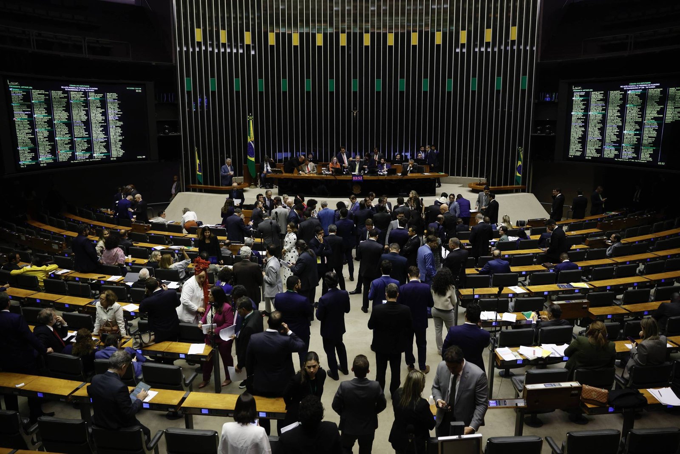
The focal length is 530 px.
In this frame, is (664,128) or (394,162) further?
(394,162)

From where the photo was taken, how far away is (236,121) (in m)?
19.2

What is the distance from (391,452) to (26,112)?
1220cm

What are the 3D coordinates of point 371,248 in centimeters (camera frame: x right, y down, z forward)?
(47, 32, 784)

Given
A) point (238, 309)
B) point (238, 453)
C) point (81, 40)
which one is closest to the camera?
point (238, 453)

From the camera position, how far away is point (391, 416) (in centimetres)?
571

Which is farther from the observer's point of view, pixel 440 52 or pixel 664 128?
pixel 440 52

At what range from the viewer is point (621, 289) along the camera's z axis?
848 centimetres

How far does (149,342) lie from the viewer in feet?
19.8

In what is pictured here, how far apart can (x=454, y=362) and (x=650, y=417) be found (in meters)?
3.14

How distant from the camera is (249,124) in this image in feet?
59.9

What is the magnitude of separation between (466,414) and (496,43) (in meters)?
17.0

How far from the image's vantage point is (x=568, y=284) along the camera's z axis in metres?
8.12

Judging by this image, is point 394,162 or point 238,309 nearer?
point 238,309

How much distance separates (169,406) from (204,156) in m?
15.3

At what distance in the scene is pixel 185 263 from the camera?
8.55 meters

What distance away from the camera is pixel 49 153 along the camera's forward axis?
13484mm

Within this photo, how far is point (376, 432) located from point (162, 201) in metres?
16.3

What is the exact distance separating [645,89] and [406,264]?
953 cm

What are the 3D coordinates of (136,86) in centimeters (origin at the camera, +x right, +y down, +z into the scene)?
(-605, -416, 1558)

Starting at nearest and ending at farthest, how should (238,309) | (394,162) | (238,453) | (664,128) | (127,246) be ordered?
(238,453)
(238,309)
(127,246)
(664,128)
(394,162)

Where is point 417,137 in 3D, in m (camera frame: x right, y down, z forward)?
(2.92, -3.38, 19.77)

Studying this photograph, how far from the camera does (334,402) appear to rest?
4199 mm
